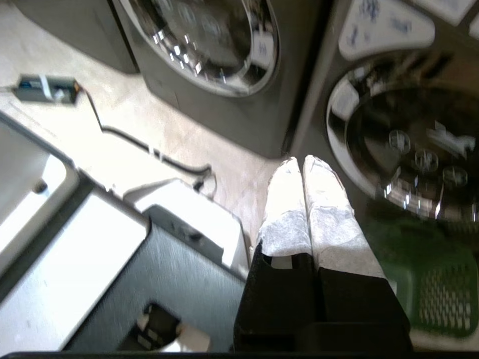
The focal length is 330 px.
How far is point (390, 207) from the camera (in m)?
0.941
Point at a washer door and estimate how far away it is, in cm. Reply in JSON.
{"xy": [436, 154], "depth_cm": 73.2}
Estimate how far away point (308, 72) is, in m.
0.844
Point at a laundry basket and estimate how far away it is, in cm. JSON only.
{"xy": [428, 279], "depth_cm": 112.9}
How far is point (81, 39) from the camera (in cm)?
131.8
